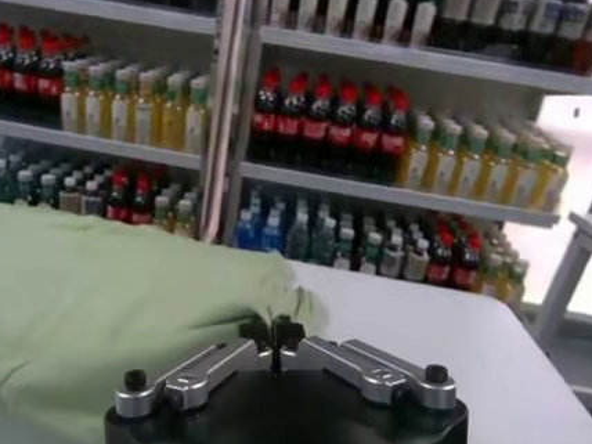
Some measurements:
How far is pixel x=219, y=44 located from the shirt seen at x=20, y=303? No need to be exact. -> 84 centimetres
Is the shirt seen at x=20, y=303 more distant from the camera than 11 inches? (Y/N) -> Y.
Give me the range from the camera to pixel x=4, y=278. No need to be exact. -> Roughly 45 centimetres.
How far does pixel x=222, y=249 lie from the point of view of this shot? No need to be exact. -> Its depth is about 59 centimetres.
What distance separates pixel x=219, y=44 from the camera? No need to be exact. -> About 108 centimetres from the camera.
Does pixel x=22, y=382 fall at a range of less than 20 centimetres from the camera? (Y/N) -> N.
